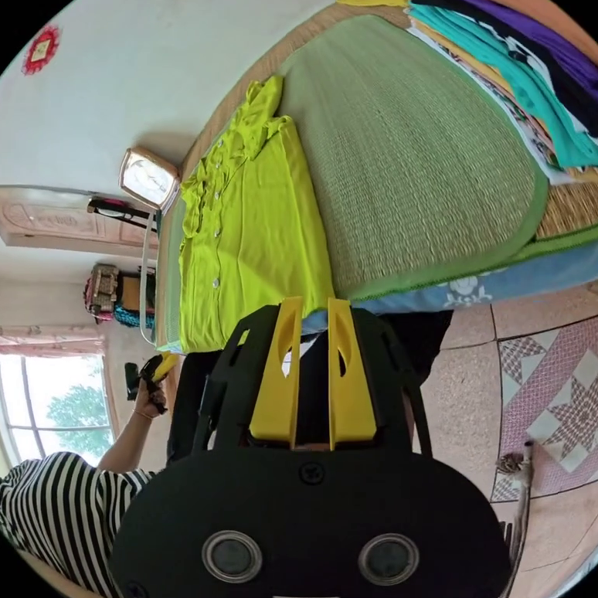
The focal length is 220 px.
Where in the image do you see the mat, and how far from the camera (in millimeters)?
(419,161), 175 millimeters

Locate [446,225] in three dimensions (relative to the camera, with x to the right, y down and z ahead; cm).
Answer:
(12.9, -6.7, 15.8)

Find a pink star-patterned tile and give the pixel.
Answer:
(581, 409)

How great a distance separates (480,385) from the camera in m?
0.494

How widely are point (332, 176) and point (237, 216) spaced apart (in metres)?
0.247

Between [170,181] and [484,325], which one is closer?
[484,325]

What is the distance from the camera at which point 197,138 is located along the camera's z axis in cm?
86.6

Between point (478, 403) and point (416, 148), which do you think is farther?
point (478, 403)

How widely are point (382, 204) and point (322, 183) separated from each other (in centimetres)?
10.2

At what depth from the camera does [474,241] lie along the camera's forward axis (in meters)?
0.141

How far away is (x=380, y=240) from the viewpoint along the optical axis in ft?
0.668

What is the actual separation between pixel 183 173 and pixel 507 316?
1497 mm

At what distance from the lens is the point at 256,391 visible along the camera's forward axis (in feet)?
0.230

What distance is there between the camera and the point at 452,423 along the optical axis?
53.9 cm

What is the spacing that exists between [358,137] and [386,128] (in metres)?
0.041

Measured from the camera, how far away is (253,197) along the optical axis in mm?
390

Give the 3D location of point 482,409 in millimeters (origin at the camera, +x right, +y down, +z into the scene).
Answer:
(579, 351, 474)

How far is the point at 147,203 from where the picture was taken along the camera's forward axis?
1.114m

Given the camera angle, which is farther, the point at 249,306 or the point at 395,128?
the point at 249,306
